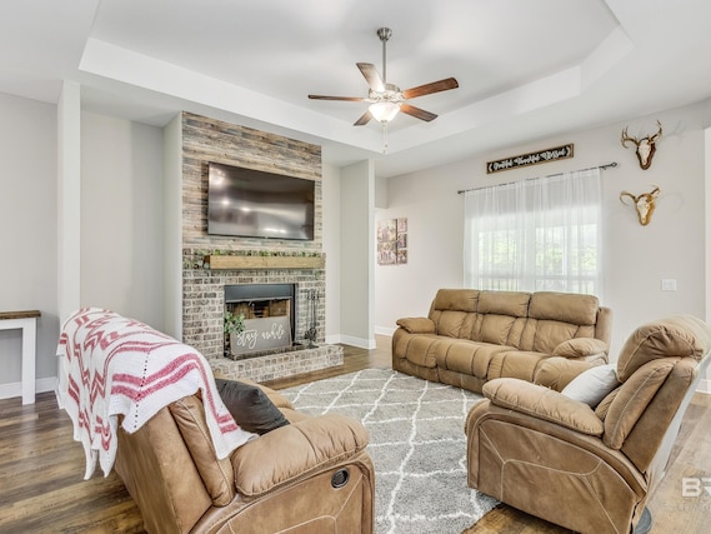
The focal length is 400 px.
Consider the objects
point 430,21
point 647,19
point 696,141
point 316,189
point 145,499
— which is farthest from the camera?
point 316,189

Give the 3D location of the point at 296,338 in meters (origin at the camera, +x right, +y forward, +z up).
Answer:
(-0.76, 5.31, -0.93)

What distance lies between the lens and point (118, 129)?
447 centimetres

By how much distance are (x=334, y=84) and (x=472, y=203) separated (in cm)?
266

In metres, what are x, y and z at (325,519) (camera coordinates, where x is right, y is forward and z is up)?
(-0.12, 1.59, -0.99)

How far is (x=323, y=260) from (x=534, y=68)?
321cm

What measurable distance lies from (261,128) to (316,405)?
319cm

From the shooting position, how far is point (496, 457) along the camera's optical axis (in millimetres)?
2009

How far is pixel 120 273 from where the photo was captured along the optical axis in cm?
447

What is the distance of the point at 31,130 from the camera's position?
13.1ft

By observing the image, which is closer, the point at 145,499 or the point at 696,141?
the point at 145,499

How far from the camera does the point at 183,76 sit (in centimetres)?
393

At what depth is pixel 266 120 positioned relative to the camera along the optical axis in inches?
179

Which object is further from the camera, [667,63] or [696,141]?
[696,141]

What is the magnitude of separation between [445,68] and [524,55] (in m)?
0.70

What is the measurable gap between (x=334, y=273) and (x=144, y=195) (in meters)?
2.86

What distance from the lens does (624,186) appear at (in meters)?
4.40

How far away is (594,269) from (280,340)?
383 centimetres

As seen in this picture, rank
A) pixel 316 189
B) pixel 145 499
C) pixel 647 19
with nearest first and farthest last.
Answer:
pixel 145 499
pixel 647 19
pixel 316 189

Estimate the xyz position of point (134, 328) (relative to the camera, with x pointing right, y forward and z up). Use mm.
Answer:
(-855, 1592, -237)

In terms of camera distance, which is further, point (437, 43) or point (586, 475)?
point (437, 43)

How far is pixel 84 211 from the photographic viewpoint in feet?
14.0

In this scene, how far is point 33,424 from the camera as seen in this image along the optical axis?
323 centimetres
